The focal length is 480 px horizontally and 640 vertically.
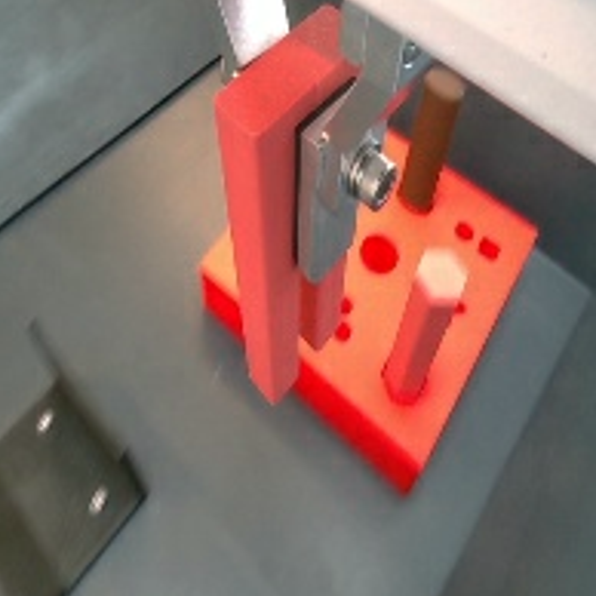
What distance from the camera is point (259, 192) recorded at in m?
0.12

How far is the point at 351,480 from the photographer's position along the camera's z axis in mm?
403

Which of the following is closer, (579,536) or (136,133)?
(579,536)

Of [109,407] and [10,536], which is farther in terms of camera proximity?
[109,407]

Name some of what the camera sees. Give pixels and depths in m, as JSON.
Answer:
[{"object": "board", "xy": [428, 385], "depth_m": 0.390}, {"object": "bar", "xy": [284, 216], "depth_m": 0.134}]

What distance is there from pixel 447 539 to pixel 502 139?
313 millimetres

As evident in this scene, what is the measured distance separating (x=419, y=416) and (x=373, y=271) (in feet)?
0.45

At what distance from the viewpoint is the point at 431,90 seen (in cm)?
39.7

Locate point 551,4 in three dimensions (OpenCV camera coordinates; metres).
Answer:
(0.032, -0.028, 0.063)

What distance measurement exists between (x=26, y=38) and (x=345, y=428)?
18.13 inches

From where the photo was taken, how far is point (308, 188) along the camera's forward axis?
0.12 meters

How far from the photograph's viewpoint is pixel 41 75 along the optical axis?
0.52 m

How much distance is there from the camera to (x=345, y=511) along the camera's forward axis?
0.39 metres

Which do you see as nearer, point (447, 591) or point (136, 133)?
point (447, 591)

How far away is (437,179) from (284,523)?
0.877ft

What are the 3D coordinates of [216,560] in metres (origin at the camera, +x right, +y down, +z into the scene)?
(-0.064, 0.155, 0.368)

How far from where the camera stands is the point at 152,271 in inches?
19.15

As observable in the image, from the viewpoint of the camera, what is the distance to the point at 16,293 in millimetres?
465
